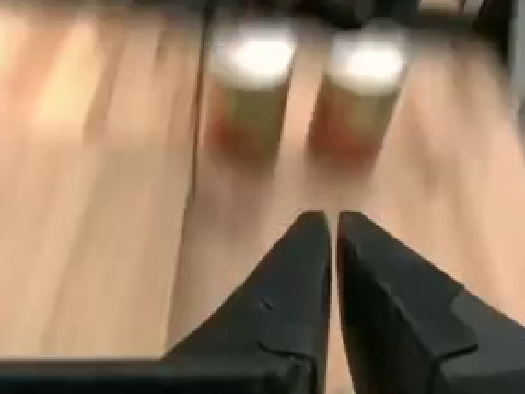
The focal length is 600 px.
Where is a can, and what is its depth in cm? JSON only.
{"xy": [255, 46], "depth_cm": 45.8}
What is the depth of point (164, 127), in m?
0.523
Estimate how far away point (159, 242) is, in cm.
38.7
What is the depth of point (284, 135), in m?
0.534
